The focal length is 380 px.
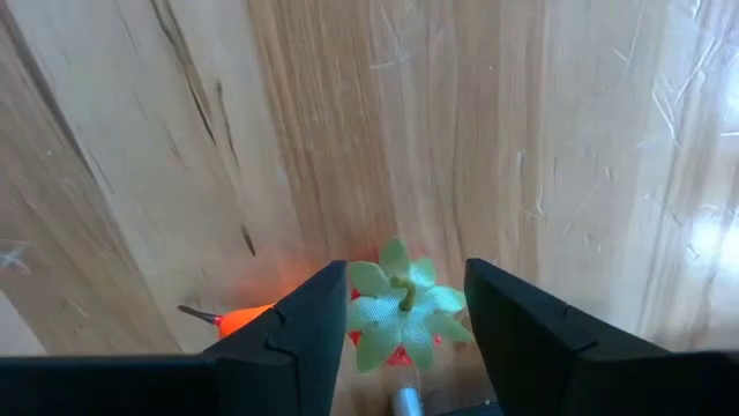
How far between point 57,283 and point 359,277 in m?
0.098

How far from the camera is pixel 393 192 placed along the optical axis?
0.123 m

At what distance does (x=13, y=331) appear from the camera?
125 millimetres

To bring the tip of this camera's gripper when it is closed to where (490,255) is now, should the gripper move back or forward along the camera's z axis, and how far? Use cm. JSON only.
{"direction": "forward", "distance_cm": 3.0}

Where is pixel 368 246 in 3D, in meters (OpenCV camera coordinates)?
(-0.003, 0.014, 0.131)

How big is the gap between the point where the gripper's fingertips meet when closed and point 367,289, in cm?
1.7

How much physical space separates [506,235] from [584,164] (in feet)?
0.116

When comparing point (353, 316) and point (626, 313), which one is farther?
point (626, 313)

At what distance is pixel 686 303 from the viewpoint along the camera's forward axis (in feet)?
0.532

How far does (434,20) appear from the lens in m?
0.103

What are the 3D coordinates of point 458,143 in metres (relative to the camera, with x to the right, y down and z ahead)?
(0.026, -0.020, 0.119)

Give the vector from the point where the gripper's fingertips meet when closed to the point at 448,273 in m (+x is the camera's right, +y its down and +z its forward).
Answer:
(0.016, 0.006, 0.030)

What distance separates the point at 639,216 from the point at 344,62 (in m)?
0.121

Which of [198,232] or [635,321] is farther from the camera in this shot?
[635,321]

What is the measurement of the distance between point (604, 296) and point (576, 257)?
0.027m

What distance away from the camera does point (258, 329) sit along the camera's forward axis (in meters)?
0.064

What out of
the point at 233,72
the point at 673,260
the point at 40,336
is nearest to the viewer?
the point at 233,72

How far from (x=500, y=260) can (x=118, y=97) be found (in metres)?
0.132

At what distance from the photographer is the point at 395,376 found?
159 mm

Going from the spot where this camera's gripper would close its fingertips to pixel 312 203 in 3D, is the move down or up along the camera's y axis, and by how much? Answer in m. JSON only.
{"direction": "up", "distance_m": 0.020}

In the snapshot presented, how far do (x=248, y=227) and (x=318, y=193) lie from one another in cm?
2.5

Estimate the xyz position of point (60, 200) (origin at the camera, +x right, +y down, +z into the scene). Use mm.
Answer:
(-93, -2, 109)

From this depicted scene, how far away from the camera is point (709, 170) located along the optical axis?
135mm

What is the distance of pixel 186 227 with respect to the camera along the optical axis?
118mm

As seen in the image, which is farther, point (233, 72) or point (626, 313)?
point (626, 313)

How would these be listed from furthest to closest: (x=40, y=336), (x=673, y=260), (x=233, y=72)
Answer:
(x=673, y=260)
(x=40, y=336)
(x=233, y=72)

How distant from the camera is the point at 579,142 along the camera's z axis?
0.124 meters
